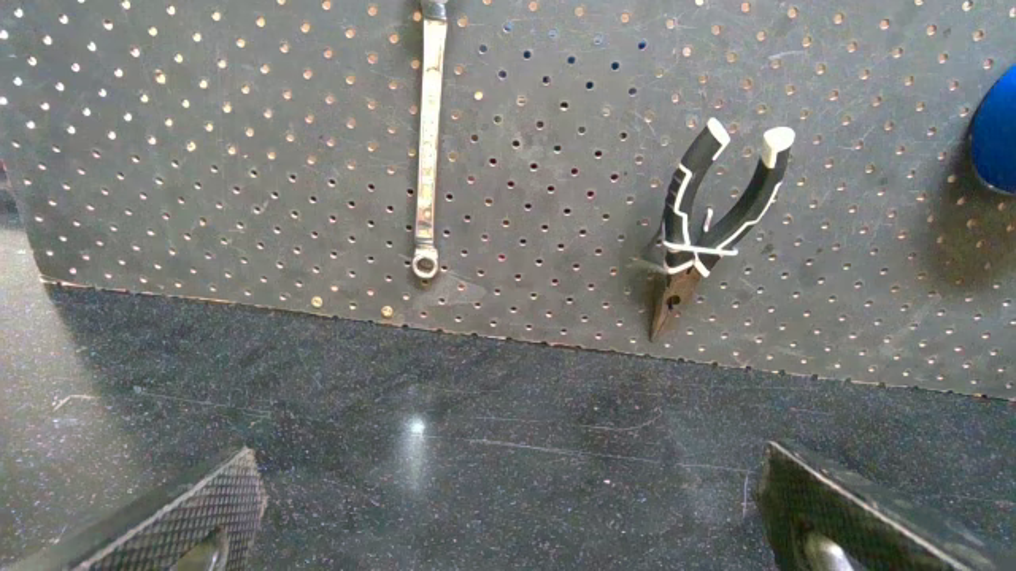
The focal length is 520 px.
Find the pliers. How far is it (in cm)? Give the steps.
Pixel: (696, 245)
Opposite edges: (665, 201), (736, 243)
Apparent size = √((736 − 665)² + (243 − 201)²) = 82 px
Real size ≈ 5.1 cm
Depth = focal length × real size / apparent size = 520 × 5.1 / 82 = 32.3 cm
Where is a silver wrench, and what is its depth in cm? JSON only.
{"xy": [424, 240], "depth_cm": 35.1}
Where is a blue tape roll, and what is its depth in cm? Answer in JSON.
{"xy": [989, 164], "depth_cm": 29.9}
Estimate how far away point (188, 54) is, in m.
0.308
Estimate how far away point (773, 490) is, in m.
0.088
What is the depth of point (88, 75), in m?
0.316
